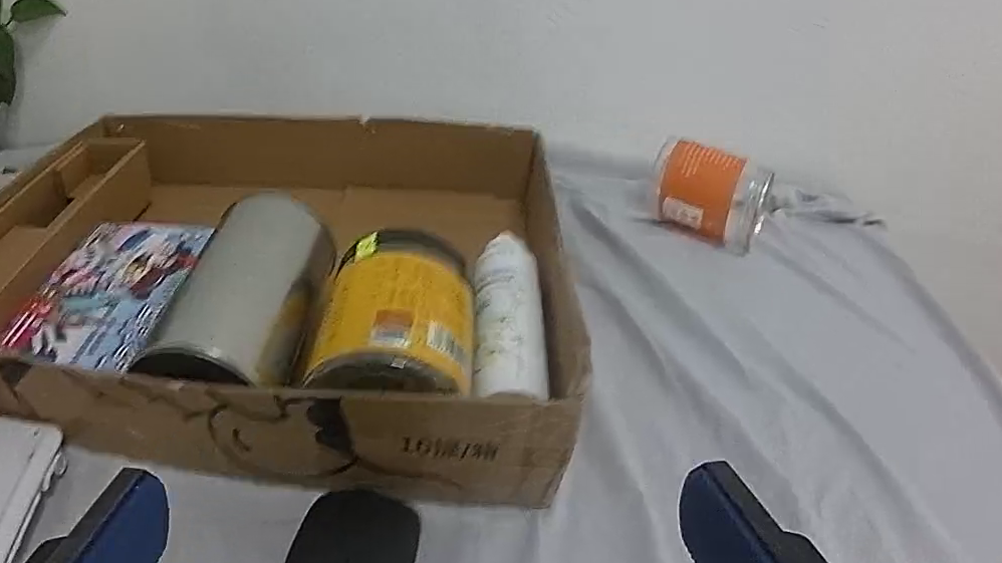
Q: If the white spray bottle located at [508, 316] slid into the picture book, which way would the picture book get knocked from the camera's view, right or left?
A) left
B) right
A: A)
Q: If the yellow jar were turned to face the picture book, would it be facing to the right or left in the photo?
A) right
B) left
A: B)
